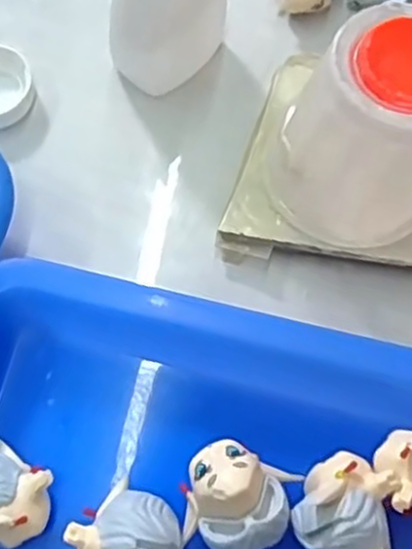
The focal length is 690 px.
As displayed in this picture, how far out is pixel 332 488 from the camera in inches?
7.46

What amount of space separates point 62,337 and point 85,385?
1.7 centimetres

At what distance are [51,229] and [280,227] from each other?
0.254ft

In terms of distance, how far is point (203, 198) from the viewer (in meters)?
0.242

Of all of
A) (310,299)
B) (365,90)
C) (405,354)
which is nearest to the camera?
(365,90)

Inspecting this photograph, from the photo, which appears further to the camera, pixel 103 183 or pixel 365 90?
pixel 103 183

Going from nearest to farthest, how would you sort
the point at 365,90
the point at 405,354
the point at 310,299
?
1. the point at 365,90
2. the point at 405,354
3. the point at 310,299

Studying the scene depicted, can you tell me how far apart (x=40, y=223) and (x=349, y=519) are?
130mm

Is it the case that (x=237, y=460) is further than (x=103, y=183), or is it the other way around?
(x=103, y=183)

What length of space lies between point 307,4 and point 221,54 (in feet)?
0.120

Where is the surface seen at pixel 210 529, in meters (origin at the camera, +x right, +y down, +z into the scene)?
(0.001, 0.066, 0.191)

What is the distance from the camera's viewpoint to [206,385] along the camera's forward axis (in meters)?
0.217

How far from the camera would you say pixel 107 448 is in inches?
8.25

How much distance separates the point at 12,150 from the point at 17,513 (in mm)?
123

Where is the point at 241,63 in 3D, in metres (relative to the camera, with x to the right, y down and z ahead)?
(0.014, -0.081, 0.261)

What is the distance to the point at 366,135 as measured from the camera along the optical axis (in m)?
0.183

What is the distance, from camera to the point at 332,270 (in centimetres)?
23.6

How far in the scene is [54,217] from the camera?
23.5 cm

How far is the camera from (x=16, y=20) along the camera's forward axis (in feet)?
0.838

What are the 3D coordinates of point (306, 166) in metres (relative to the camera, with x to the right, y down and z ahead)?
(0.030, -0.033, 0.212)

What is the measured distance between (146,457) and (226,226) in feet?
0.250

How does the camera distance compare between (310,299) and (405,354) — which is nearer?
(405,354)

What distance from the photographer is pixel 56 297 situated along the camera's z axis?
0.659ft
